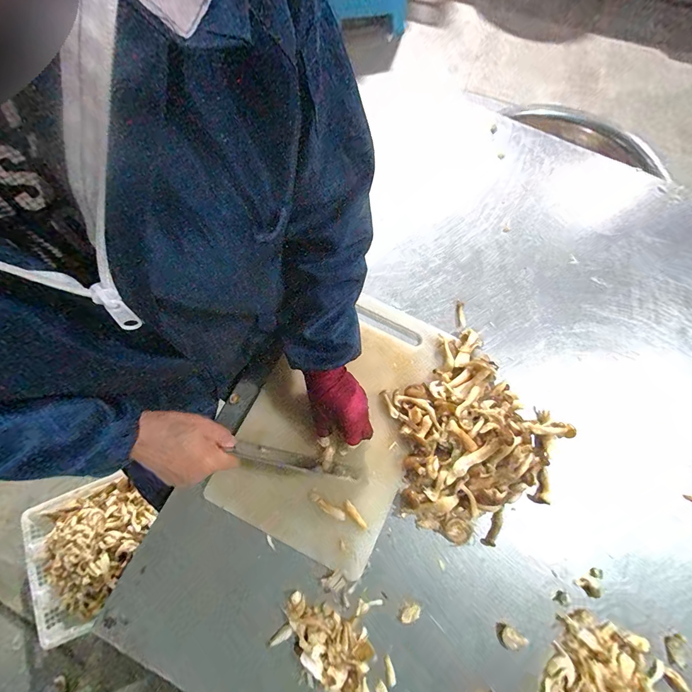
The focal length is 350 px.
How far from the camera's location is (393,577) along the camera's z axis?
1.607ft

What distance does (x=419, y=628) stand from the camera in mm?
471

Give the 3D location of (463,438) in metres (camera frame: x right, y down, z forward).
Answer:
(0.166, 0.131, 0.500)

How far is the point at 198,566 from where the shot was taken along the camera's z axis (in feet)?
1.612

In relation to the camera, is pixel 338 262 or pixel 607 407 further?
pixel 607 407

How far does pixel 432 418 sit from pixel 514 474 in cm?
13.3

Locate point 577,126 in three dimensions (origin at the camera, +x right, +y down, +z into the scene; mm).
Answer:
(737, -697, 1129)

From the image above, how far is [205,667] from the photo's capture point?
17.87 inches

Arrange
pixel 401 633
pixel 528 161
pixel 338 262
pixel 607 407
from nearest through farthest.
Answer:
pixel 338 262 < pixel 401 633 < pixel 607 407 < pixel 528 161

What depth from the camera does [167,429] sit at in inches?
14.41

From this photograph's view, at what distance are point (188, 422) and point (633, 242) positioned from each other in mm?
836

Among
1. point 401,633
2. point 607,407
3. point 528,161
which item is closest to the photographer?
point 401,633

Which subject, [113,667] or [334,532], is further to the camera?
[113,667]

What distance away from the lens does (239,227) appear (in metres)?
0.379

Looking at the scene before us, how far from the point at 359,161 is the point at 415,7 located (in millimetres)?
2055

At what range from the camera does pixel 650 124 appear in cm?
178.7

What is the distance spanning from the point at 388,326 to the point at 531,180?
43.6 cm

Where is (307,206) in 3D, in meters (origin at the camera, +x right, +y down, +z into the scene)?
(-0.039, -0.142, 0.360)

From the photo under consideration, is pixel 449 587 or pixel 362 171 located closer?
pixel 362 171

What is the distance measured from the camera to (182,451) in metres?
0.369

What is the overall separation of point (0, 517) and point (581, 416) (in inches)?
61.98

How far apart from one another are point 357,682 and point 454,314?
52.8 centimetres

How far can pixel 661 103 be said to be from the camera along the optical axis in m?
1.720
